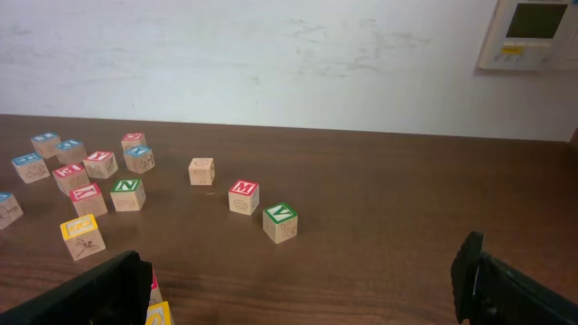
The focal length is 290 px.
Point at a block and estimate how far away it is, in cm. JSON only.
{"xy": [244, 192], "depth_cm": 37.1}
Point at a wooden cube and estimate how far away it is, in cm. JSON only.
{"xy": [81, 234], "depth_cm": 29.9}
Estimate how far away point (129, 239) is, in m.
0.336
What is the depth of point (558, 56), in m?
0.528
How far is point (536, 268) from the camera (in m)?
0.318
